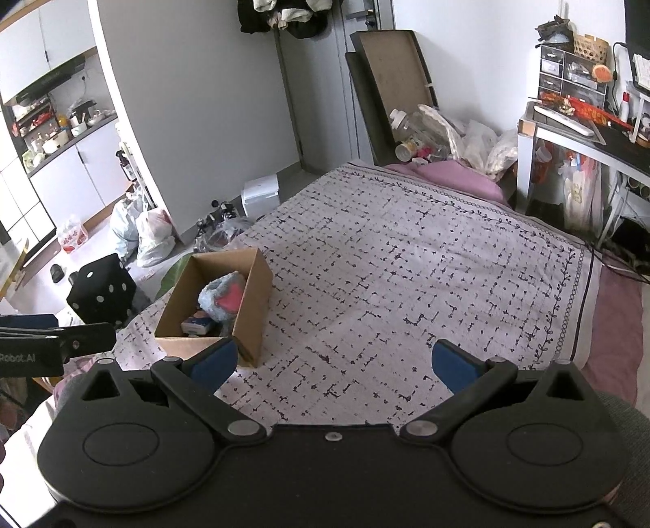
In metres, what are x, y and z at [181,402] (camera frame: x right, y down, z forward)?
(-0.037, 0.033, 0.062)

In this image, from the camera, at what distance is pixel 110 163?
6.026 ft

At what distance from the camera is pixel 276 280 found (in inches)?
22.91

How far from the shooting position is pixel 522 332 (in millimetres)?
399

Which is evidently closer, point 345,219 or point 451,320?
point 451,320

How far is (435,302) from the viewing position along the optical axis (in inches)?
18.41

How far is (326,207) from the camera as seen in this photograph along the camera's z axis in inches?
28.38

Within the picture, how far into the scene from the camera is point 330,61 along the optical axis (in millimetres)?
1225

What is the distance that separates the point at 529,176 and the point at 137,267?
177.5 cm

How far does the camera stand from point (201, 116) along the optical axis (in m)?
1.26

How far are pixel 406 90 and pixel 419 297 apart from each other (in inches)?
32.35

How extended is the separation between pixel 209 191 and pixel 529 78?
1.54m

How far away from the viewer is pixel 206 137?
134.0 cm

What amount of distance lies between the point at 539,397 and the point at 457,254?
52.2cm

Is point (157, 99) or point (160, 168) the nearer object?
point (157, 99)

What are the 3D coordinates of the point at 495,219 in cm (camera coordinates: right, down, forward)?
(35.2, -10.6, 59.0)

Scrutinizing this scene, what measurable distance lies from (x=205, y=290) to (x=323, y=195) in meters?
0.41

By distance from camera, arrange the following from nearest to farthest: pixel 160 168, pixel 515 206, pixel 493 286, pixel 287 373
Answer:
pixel 287 373 → pixel 493 286 → pixel 515 206 → pixel 160 168

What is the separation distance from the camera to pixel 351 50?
3.629 feet

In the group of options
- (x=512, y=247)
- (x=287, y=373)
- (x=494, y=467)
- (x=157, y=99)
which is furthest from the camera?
(x=157, y=99)

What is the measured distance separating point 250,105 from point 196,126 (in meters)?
0.33

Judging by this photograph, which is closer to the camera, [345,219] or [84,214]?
[345,219]

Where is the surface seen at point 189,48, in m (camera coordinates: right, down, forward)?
(-0.678, -1.035, 1.028)
